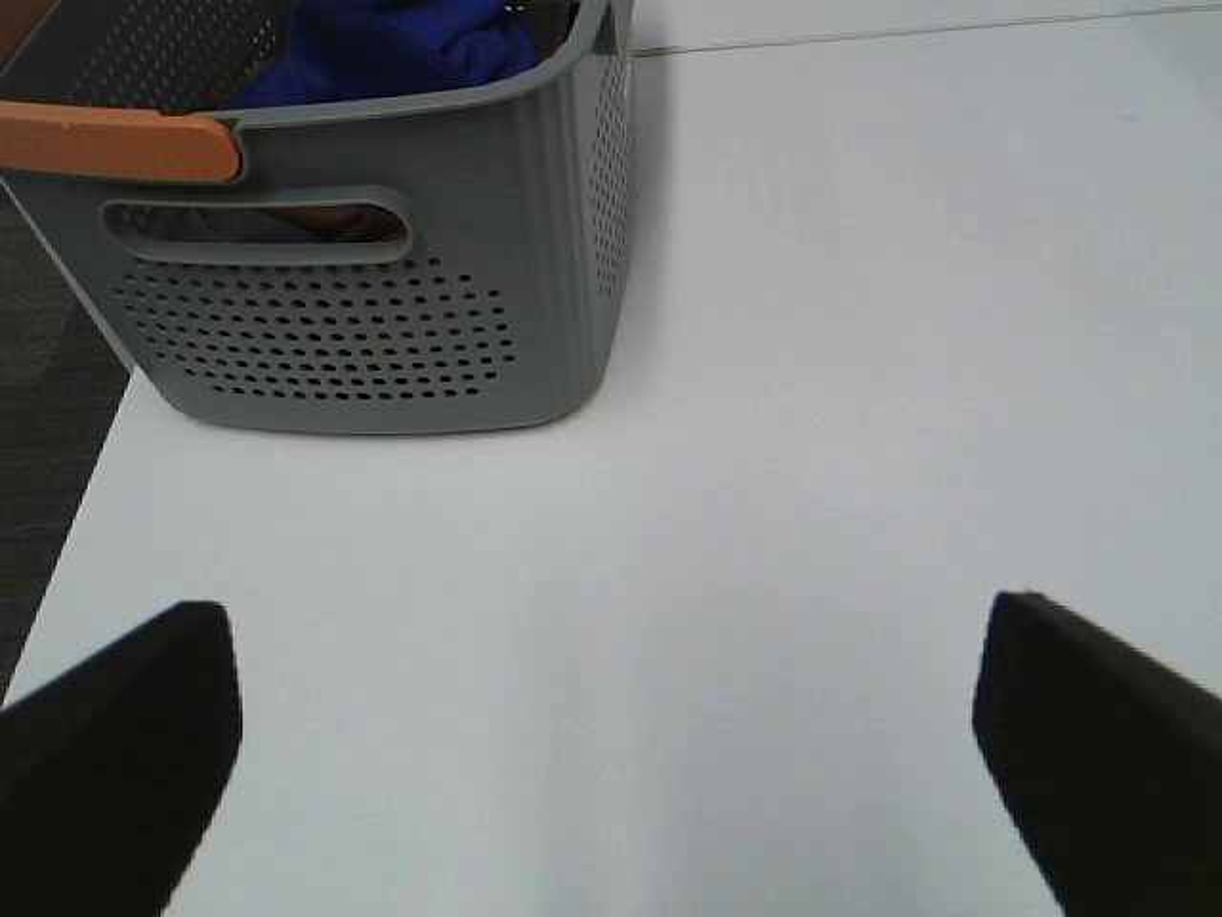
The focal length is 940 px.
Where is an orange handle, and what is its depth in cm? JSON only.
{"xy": [115, 140], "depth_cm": 33.1}
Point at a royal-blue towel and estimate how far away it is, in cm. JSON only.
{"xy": [392, 46], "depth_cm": 49.0}
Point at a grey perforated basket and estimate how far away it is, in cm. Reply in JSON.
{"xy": [365, 335], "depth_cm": 42.3}
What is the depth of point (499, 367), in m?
0.435
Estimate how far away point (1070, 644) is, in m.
0.102
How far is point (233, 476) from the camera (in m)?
0.473
